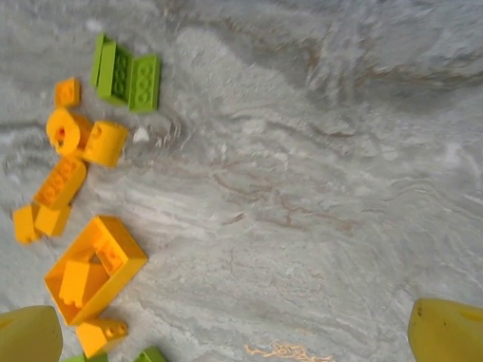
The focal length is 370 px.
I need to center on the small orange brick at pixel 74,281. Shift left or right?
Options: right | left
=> left
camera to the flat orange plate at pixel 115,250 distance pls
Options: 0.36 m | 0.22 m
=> 0.36 m
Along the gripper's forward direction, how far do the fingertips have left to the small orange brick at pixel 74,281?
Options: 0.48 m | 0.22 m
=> 0.22 m
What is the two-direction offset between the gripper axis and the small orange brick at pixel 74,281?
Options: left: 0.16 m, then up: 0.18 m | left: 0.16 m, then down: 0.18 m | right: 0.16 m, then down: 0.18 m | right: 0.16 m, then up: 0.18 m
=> left: 0.16 m, then down: 0.18 m
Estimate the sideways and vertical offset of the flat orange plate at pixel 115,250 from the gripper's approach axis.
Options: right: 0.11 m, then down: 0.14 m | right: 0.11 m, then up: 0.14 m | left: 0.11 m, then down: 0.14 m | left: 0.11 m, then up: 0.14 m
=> left: 0.11 m, then down: 0.14 m
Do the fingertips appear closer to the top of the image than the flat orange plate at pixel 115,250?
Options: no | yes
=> no
